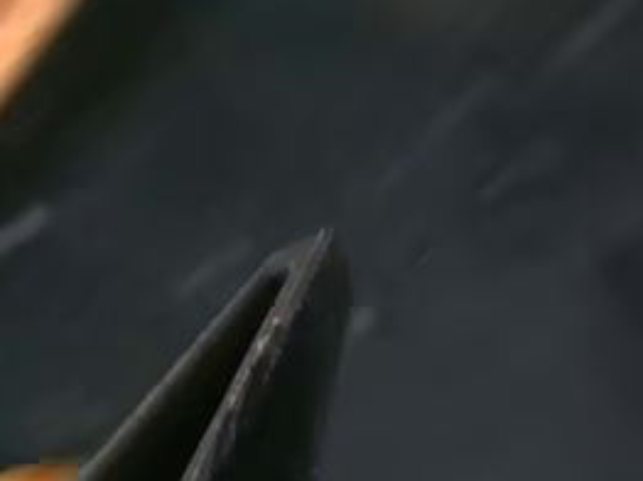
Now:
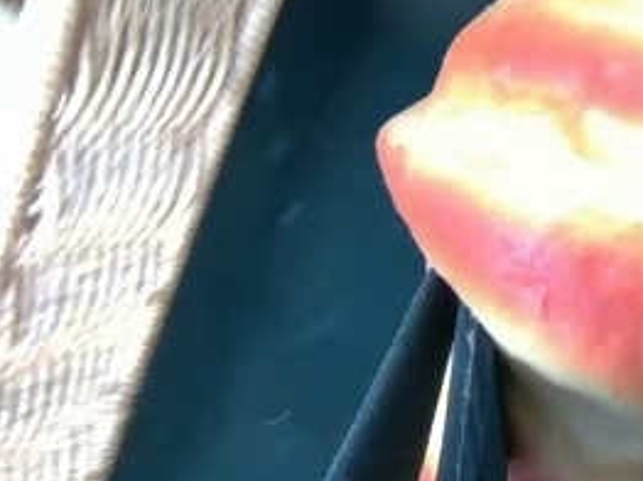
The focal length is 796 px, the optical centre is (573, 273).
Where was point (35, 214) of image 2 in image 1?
out of view
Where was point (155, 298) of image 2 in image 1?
out of view
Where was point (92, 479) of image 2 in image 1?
out of view
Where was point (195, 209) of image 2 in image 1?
out of view
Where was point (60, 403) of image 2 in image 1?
out of view
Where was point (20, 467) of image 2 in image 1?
out of view
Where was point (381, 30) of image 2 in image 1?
out of view
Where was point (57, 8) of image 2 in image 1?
out of view
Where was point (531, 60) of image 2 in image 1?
out of view
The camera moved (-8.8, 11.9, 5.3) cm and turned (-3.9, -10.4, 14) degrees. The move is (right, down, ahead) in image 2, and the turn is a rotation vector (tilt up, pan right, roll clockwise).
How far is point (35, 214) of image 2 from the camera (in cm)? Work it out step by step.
In image 1: out of view, so can't triangulate
Depth ≈ 15.4 cm
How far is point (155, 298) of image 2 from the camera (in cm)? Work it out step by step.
In image 1: out of view, so can't triangulate
Depth ≈ 21.5 cm
